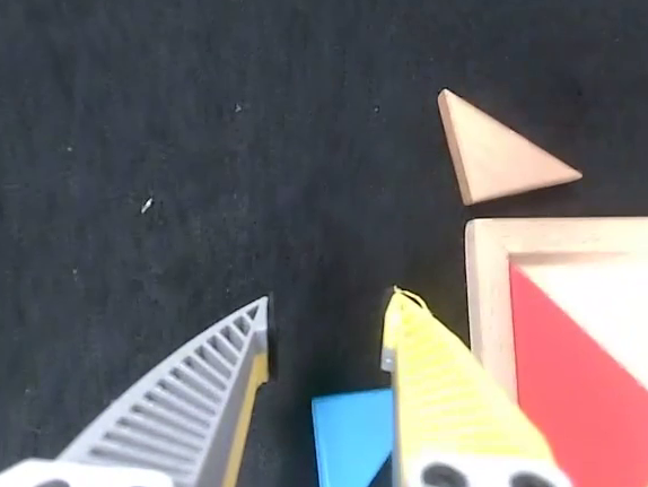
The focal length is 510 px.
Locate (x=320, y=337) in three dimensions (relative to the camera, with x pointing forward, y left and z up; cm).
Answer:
(14.9, 0.1, -2.7)

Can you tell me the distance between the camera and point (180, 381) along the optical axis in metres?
0.098

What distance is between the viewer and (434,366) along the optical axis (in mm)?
106

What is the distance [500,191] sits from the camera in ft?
0.498

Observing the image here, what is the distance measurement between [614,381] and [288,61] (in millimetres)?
129

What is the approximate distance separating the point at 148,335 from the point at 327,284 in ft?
0.175

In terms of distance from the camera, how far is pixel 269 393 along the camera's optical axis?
146mm

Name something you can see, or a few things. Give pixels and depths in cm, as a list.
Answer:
- bright blue triangle (351,446): 14.1 cm

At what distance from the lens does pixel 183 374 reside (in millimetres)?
100

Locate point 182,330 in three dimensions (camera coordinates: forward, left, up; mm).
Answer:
(146, 40, -25)

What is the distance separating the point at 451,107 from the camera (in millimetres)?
154

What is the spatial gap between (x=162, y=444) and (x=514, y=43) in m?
0.154

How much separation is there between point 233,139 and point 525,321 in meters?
0.098

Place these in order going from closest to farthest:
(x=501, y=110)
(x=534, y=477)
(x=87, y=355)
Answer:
(x=534, y=477) → (x=87, y=355) → (x=501, y=110)

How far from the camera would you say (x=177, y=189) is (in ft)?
0.493

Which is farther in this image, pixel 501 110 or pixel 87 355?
pixel 501 110

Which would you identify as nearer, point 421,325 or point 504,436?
point 504,436

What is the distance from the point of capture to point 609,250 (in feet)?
0.522
